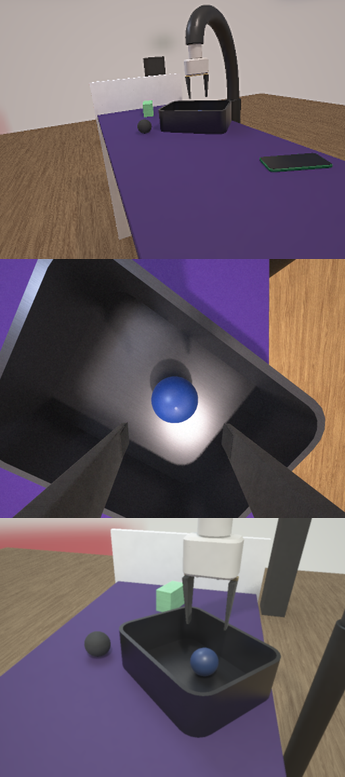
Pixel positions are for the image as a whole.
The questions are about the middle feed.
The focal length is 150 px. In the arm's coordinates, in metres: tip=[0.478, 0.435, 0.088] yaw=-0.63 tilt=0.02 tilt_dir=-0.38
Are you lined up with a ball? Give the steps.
Ball: pixel (175, 400)
Spot straight below the gripper: (173, 406)
Offset right in the image ≈ 0.002 m
Offset up in the image ≈ 0.006 m
Image right, in the arm's axes = (cos(yaw), sin(yaw)) = (cos(-0.63), sin(-0.63)) = (0.808, -0.589)
Image up, in the arm's axes = (-sin(yaw), cos(yaw)) = (0.589, 0.808)
Move = offset right · image right + offset up · image up = 0.002 · (0.808, -0.589) + 0.006 · (0.589, 0.808) = (0.005, 0.004) m
Goal = tip + move = (0.478, 0.435) + (0.005, 0.004) = (0.483, 0.439) m
Length of the move = √(0.005² + 0.004²) = 0.006 m
Lined up (within 0.02 m)? 0.006 < 0.02, so yes
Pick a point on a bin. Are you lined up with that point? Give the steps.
Bin: pixel (109, 377)
Spot straight below the gripper: (173, 406)
Offset right in the image ≈ -0.085 m
Offset up in the image ≈ 0.020 m
Image right, in the arm's axes = (cos(yaw), sin(yaw)) = (cos(-0.63), sin(-0.63)) = (0.808, -0.589)
Image up, in the arm's axes = (-sin(yaw), cos(yaw)) = (0.589, 0.808)
Move = offset right · image right + offset up · image up = -0.085 · (0.808, -0.589) + 0.020 · (0.589, 0.808) = (-0.057, 0.066) m
Goal = tip + move = (0.478, 0.435) + (-0.057, 0.066) = (0.421, 0.501) m
Length of the move = √((-0.057)² + 0.066²) = 0.087 m
Lined up (within 0.02 m)? 0.087 ≥ 0.02, so no
